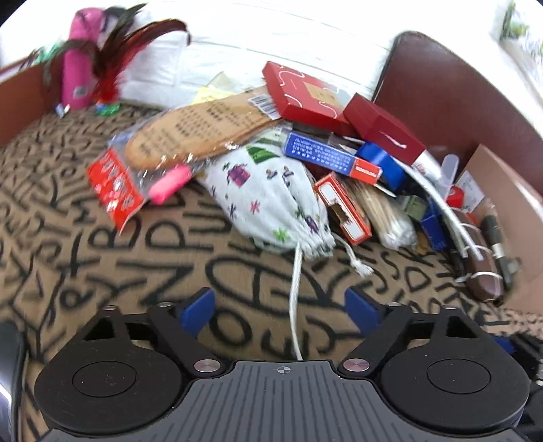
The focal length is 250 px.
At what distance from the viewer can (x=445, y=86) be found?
0.302 m

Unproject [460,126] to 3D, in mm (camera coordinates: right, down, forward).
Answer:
(316, -184, 339)

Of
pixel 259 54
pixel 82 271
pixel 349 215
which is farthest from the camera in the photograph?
pixel 259 54

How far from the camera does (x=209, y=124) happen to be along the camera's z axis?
0.736 ft

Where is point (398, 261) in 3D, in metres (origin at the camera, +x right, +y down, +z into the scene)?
(0.122, 0.032, 0.244)

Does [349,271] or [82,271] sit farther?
[349,271]

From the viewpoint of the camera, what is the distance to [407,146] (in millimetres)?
246

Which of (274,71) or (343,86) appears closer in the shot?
(274,71)

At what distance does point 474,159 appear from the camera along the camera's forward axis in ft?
1.153

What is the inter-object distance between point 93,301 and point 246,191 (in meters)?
0.136

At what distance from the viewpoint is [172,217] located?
200 mm

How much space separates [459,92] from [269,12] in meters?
0.334

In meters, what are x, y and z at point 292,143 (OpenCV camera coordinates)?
(0.009, -0.071, 0.200)

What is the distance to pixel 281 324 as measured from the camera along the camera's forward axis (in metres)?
0.162

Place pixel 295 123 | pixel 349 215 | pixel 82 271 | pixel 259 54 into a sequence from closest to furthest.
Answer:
pixel 82 271 → pixel 349 215 → pixel 295 123 → pixel 259 54

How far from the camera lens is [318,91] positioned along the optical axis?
0.948 ft

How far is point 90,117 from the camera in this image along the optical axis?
0.288m

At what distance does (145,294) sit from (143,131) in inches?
6.15

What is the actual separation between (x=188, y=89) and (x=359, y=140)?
0.305 meters

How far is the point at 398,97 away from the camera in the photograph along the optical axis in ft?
1.099

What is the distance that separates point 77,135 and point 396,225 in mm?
411

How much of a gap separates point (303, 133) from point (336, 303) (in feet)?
0.548
